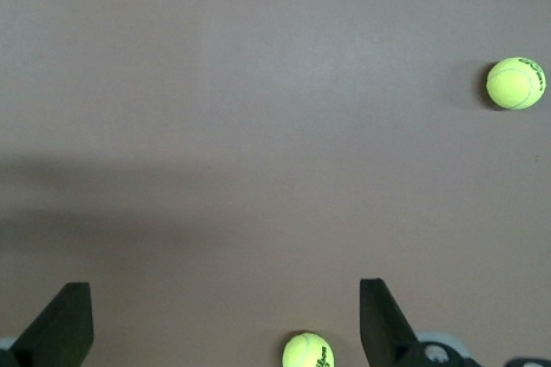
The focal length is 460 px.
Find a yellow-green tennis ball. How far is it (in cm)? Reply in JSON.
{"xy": [307, 355], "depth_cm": 57.9}
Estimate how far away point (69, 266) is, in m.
0.631
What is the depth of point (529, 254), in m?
0.622
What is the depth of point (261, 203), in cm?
62.4
